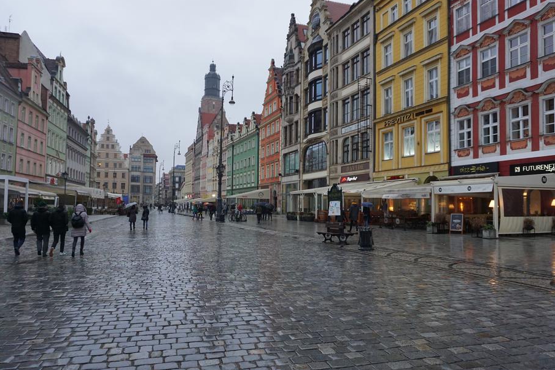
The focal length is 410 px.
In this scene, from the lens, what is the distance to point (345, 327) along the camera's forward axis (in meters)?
5.15

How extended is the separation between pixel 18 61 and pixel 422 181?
4375 centimetres

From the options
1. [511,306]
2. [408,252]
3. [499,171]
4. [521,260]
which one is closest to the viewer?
[511,306]

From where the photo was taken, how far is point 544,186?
19.1 metres

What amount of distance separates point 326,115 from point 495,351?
120 ft

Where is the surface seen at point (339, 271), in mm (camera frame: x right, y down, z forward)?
(1478, 2046, 9641)

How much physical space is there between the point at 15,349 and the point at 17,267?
6485 millimetres

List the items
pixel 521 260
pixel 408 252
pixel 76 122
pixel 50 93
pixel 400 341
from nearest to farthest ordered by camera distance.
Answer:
pixel 400 341
pixel 521 260
pixel 408 252
pixel 50 93
pixel 76 122

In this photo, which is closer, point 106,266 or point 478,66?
point 106,266

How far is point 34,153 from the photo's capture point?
1847 inches

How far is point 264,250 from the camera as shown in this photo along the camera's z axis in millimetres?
13969

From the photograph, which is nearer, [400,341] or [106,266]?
[400,341]

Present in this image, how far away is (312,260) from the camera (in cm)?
1149

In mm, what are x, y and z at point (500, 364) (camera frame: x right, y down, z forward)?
(2189, 1766, 3991)

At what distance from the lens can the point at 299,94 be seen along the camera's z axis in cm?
4603

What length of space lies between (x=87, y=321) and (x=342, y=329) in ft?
10.9

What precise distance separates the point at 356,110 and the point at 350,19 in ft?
27.9

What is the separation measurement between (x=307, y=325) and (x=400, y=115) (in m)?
27.1

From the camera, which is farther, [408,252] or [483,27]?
[483,27]

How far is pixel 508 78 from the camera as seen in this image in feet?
72.7

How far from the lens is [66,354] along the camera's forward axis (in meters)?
4.15

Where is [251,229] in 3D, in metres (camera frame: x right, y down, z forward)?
(-1.65, 2.81, 25.68)

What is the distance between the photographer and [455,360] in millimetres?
4095
